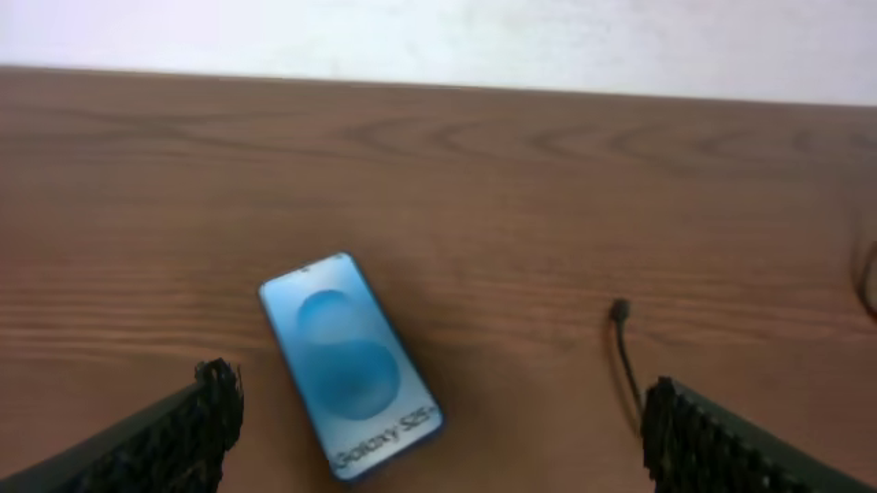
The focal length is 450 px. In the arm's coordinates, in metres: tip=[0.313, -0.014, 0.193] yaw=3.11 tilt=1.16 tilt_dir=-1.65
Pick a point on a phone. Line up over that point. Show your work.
Phone: pixel (348, 363)
Where the gripper would land: below the picture
Offset right in the picture ~ -0.042 m
Offset up in the picture ~ 0.098 m
Picture right, in the arm's axes = (cos(yaw), sin(yaw)) = (cos(3.11), sin(3.11)) = (-1.000, 0.032)
Picture up, in the arm's axes = (-sin(yaw), cos(yaw)) = (-0.032, -1.000)
Move = offset right * picture right + offset up * picture up = -0.042 * (-1.000, 0.032) + 0.098 * (-0.032, -1.000) = (0.039, -0.099) m
New position = tip + move = (0.313, -0.014) + (0.039, -0.099) = (0.352, -0.113) m
Distance to move = sqrt(0.039**2 + (-0.099)**2) = 0.106 m
Lined up before moving (within 0.02 m)? 0.106 >= 0.02, so no
